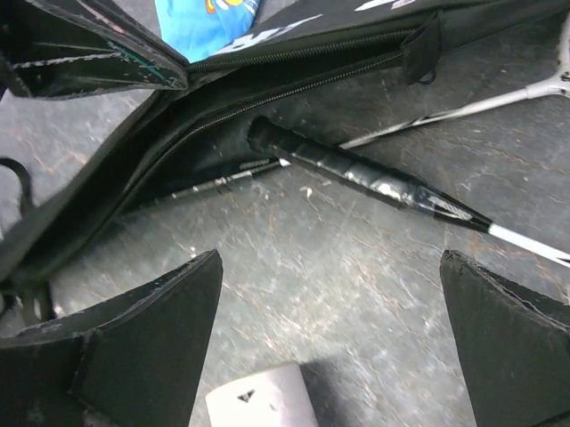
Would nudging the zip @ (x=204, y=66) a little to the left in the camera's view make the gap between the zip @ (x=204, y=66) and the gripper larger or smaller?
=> Larger
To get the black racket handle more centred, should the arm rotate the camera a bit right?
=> Yes
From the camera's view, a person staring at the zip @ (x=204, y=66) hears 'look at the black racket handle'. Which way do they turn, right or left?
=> Right
